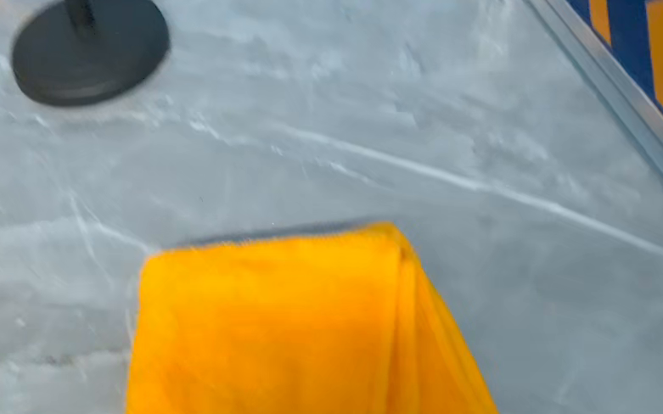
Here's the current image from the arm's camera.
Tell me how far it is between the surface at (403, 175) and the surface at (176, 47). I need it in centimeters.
18.7
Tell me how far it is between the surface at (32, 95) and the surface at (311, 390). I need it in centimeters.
27.0
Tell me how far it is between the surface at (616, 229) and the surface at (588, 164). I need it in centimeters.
4.1
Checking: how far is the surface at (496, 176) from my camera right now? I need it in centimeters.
33.8
